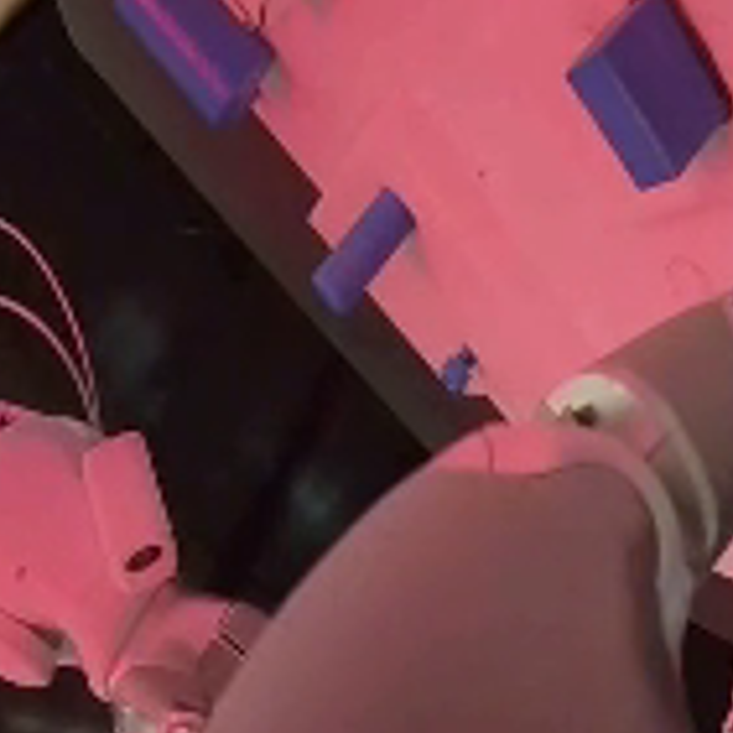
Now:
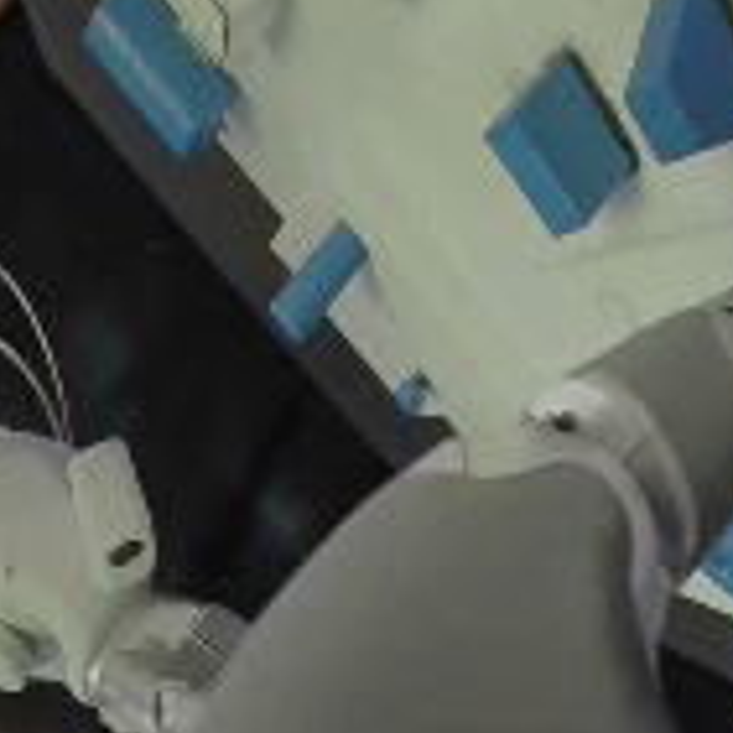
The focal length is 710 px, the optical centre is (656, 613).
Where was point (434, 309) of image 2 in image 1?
[485, 279]
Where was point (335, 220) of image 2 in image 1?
[379, 189]
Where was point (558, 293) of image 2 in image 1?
[626, 259]
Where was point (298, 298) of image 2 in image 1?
[337, 274]
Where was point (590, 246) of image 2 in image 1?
[675, 203]
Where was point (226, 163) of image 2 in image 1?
[261, 135]
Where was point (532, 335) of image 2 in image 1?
[594, 306]
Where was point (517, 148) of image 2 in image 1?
[603, 90]
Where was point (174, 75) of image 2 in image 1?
[208, 39]
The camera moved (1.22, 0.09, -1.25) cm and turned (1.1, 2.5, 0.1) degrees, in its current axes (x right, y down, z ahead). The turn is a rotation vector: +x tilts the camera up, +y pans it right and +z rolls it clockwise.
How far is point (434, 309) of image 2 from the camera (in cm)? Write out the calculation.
In image 1: (485, 279)
Lens distortion: too large to triangulate
Depth by eye ≈ 23.6 cm
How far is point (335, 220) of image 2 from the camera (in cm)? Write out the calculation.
In image 1: (379, 189)
Lens distortion: too large to triangulate
Depth by eye ≈ 23.1 cm
